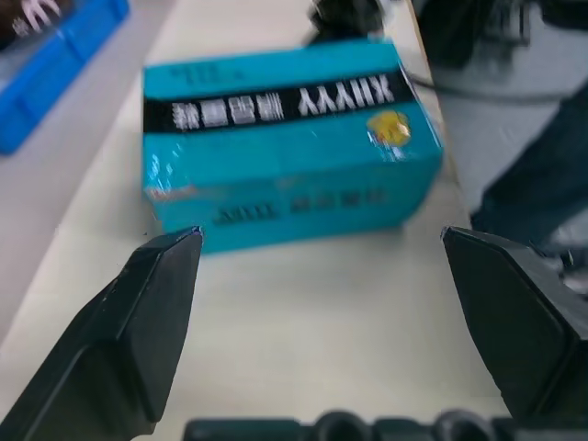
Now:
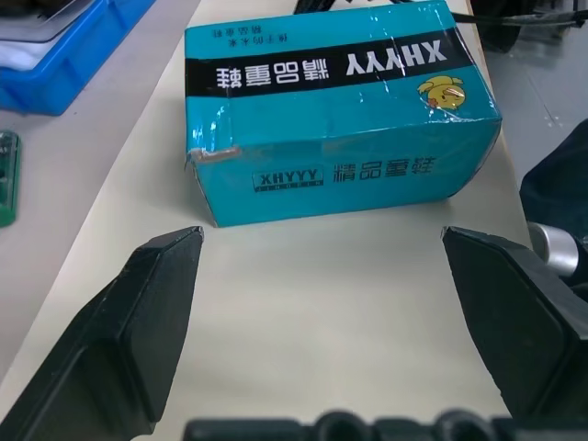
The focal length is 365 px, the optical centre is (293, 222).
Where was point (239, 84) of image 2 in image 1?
[195, 123]
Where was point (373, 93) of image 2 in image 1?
[324, 129]
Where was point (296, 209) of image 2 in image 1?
[256, 241]
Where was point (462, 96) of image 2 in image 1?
[407, 131]
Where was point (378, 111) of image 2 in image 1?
[329, 147]
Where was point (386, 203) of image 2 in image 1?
[343, 231]
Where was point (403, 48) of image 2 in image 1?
[352, 83]
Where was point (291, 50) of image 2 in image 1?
[247, 88]
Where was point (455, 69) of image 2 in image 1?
[400, 104]
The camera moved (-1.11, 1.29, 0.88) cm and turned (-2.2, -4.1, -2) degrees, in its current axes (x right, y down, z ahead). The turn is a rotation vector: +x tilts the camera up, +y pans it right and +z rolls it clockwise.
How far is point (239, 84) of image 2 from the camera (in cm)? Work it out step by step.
In image 1: (195, 123)
Lens distortion: small
Corrected for the turn = (195, 123) rotated by (2.2, 4.1, 2) degrees = (225, 107)
Disparity in y = 107 - 84 = 23 px
Pixels from centre = 107 - 222 = -115 px
Depth = (focal length * move down - pixels from centre * move ahead) / disparity = (365 * 1.29 - (-115) * 0.88) / 23 = (470.85 - (-101.2)) / 23 = 572.05 / 23 = 24.9 cm
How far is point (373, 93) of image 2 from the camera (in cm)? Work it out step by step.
In image 1: (324, 129)
Lens distortion: small
Corrected for the turn = (324, 129) rotated by (2.2, 4.1, 2) degrees = (355, 115)
Disparity in y = 115 - 93 = 22 px
Pixels from centre = 115 - 222 = -107 px
Depth = (focal length * move down - pixels from centre * move ahead) / disparity = (365 * 1.29 - (-107) * 0.88) / 22 = (470.85 - (-94.16)) / 22 = 565.01 / 22 = 25.7 cm
